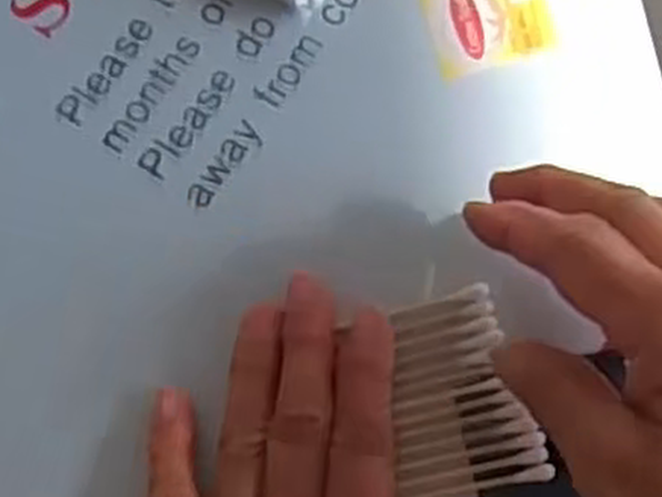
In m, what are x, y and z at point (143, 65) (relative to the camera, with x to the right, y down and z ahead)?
(-0.066, -0.065, 0.400)

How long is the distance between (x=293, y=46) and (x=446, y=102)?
59 mm

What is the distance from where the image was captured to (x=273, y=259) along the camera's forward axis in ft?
1.238

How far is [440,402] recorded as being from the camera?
0.352 meters

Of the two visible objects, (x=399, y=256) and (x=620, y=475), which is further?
(x=399, y=256)

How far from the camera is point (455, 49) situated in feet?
1.256

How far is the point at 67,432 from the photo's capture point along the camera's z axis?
37.3cm

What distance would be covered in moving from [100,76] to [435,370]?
0.159m

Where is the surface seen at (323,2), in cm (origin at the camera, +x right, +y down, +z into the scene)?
(-0.2, -8.7, 39.2)

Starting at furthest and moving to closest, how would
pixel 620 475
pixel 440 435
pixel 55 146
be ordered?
pixel 55 146 > pixel 440 435 > pixel 620 475

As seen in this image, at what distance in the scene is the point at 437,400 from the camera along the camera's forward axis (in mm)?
352

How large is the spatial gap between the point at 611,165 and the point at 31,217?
19.9cm

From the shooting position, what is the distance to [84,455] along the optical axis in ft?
1.211

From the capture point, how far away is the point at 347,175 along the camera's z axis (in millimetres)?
382

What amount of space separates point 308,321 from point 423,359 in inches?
1.53

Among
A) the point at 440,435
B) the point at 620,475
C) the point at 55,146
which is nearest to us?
the point at 620,475

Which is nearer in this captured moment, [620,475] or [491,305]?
[620,475]

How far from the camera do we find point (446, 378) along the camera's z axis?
0.353m

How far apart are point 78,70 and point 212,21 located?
5.1 centimetres

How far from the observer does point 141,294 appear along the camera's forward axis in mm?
381

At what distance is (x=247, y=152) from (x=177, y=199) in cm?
2.9

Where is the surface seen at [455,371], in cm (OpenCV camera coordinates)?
(4.0, 4.0, 35.3)

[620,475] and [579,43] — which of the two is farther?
[579,43]
